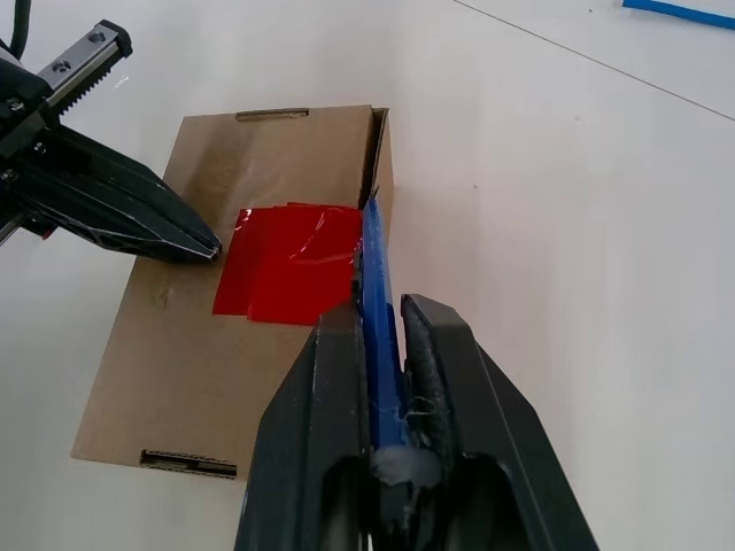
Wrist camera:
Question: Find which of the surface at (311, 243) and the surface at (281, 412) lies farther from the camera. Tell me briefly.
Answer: The surface at (311, 243) is further away.

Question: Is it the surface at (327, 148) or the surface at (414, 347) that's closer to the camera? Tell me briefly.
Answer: The surface at (414, 347) is nearer the lens.

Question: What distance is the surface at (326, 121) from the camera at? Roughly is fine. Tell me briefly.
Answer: 7 inches.

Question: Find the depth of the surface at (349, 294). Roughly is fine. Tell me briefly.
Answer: About 6 inches.

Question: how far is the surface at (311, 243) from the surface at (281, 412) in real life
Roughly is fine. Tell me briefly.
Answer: That's roughly 4 inches.

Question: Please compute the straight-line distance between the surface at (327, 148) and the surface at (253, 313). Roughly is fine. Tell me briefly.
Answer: My estimate is 3 inches.

